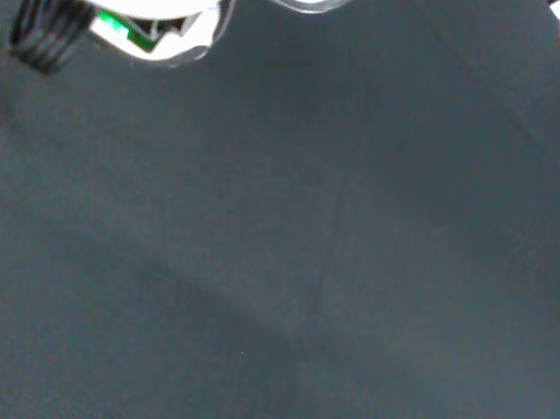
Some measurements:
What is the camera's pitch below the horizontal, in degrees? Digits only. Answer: 46
